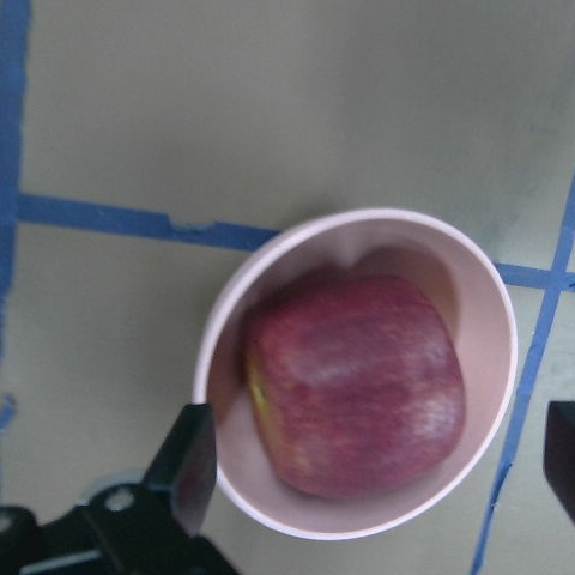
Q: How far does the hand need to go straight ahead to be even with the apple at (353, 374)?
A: 2.8 cm
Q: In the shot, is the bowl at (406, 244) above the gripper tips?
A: yes
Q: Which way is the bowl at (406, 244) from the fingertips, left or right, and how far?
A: right 1.3 cm
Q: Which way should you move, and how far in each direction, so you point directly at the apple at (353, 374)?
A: left 0.7 cm / up 0.3 cm
